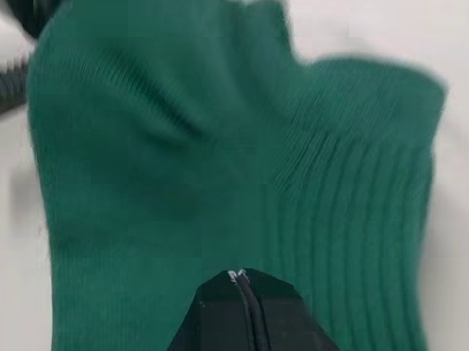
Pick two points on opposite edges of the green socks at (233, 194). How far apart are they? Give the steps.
Actual size ≈ 10.2 cm
Endpoints: (45, 206), (432, 182)
Size in the image = √((432 − 45)² + (206 − 182)²) = 388 px
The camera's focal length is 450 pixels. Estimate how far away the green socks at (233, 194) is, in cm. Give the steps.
Distance from the camera = focal length × actual size ÷ size in the image = 450 × 10.2 ÷ 388 = 11.8 cm
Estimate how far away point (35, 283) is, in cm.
12.7
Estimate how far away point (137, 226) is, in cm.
12.2
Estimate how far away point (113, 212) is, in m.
0.122
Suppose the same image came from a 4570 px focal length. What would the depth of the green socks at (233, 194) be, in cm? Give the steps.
Distance from the camera = focal length × actual size ÷ size in the image = 4570 × 10.2 ÷ 388 = 120.1 cm
